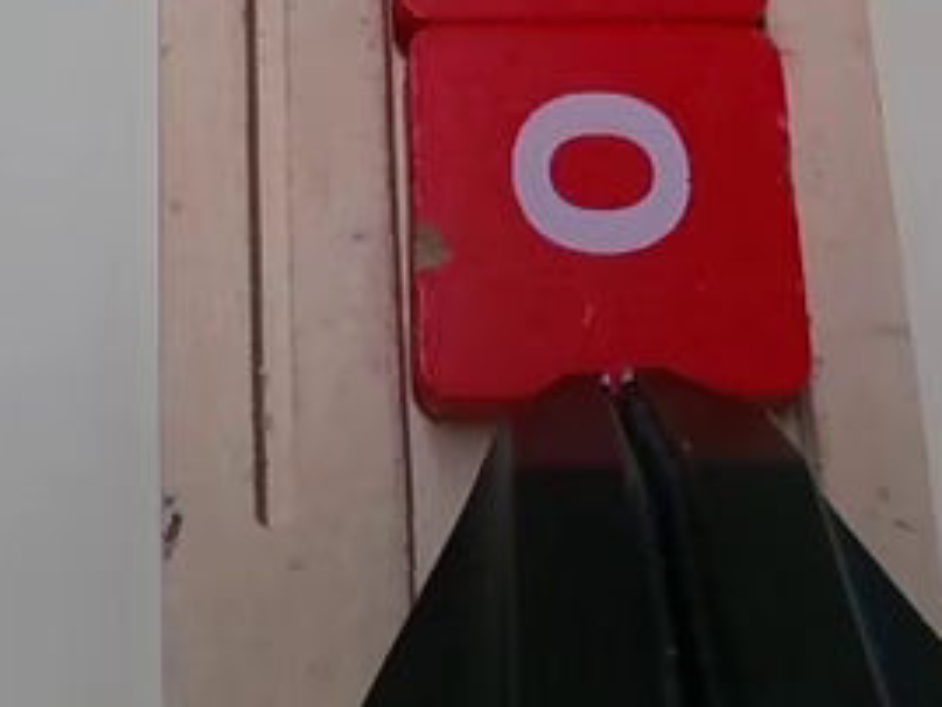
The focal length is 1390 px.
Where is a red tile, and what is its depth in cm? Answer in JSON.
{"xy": [604, 169], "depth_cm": 11.0}
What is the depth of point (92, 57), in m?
0.118
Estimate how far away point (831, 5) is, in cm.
12.3
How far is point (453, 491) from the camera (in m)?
0.108
